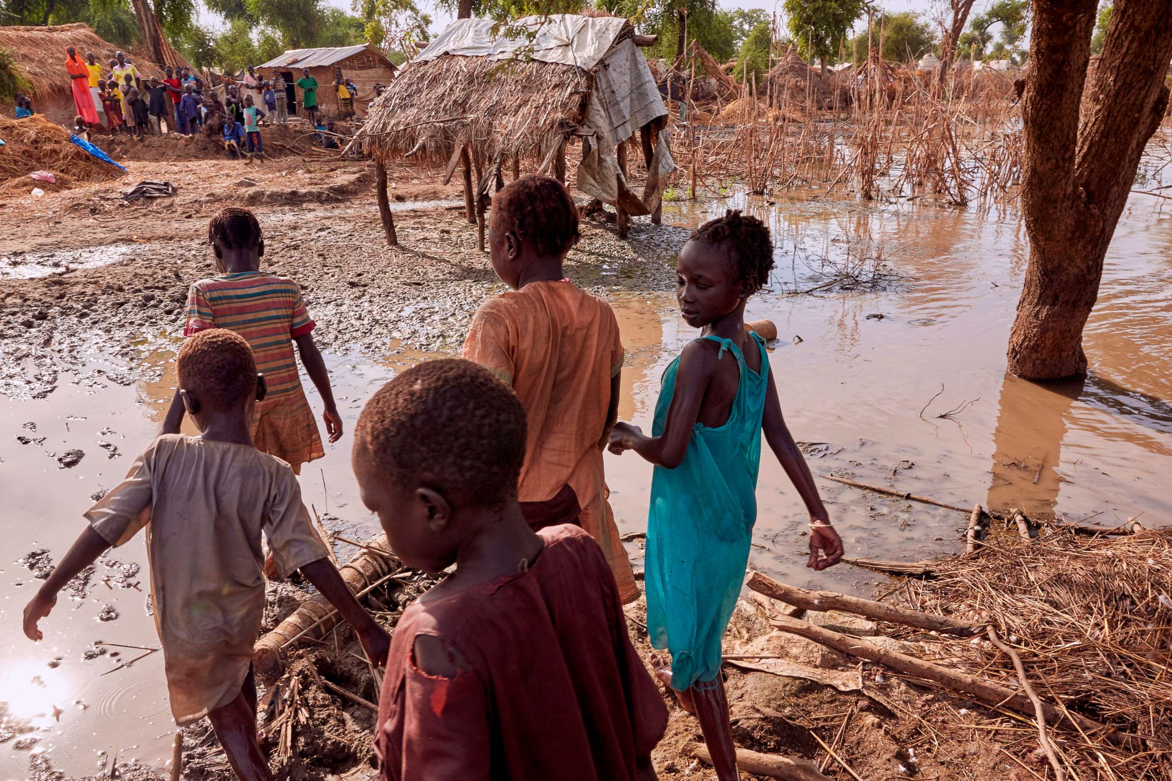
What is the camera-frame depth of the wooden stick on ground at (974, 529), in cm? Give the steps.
Edge pixels: (979, 504), (968, 555)
Real span parallel to the image plane ≈ 26.8 cm
Apparent span = √((979 − 968)² + (555 − 504)²) = 52 px
Focal length ≈ 760 px
Distance = focal length × real span ÷ apparent span = 760 × 26.8 ÷ 52 = 391.7 cm
